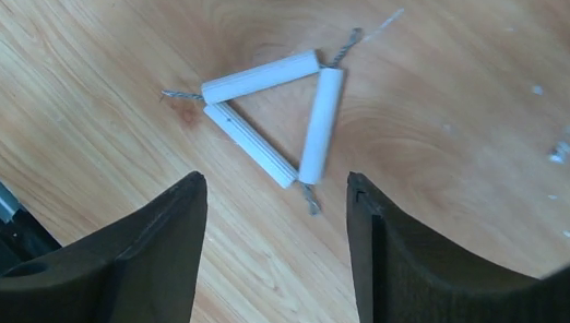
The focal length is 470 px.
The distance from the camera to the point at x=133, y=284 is 8.2 centimetres.
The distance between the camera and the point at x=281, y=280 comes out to 24.7 centimetres.
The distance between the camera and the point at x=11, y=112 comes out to 26.5 centimetres.
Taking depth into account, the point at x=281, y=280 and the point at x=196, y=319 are 5.6 centimetres apart.
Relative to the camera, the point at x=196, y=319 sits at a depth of 26.6 centimetres.
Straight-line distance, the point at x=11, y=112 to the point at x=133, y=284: 22.8 centimetres.
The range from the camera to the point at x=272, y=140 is 23.0 centimetres.
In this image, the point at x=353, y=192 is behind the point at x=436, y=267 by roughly 5.2 centimetres.
